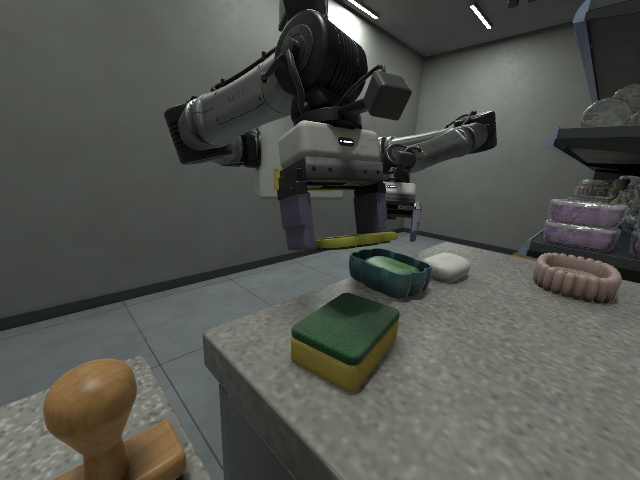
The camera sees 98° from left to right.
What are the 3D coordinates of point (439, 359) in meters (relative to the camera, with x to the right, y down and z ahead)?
(0.108, 0.108, 0.253)

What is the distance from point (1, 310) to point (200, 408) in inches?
57.63

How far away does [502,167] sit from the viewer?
3713 mm

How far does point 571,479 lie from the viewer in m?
0.16

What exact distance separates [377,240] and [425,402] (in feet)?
0.42

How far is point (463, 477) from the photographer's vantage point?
156mm

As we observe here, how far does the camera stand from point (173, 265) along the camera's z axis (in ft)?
7.49

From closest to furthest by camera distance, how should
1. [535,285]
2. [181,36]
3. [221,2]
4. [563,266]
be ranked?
[535,285] → [563,266] → [181,36] → [221,2]

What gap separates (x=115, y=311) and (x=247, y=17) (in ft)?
8.10

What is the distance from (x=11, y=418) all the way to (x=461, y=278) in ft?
1.66

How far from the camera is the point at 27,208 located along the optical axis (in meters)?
1.63

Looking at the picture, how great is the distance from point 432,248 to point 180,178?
83.23 inches

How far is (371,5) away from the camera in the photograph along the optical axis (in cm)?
295.3

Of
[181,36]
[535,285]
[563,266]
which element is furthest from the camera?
[181,36]

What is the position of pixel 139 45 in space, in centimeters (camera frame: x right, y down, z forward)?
(-118.2, -127.4, 183.3)

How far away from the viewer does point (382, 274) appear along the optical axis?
0.37 metres

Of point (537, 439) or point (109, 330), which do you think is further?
point (109, 330)

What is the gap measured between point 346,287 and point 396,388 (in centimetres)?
18.6

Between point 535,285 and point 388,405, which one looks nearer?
point 388,405

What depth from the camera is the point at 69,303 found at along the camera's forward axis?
6.091ft

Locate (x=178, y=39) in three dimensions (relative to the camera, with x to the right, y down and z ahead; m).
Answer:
(-0.999, -1.416, 1.977)

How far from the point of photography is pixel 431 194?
444.0cm

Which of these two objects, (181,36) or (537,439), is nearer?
(537,439)
